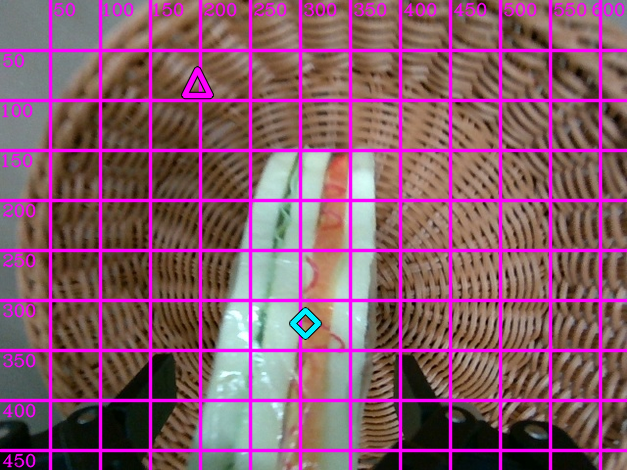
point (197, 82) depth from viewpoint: 17 centimetres
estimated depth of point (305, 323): 13 centimetres
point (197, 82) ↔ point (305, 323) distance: 11 centimetres
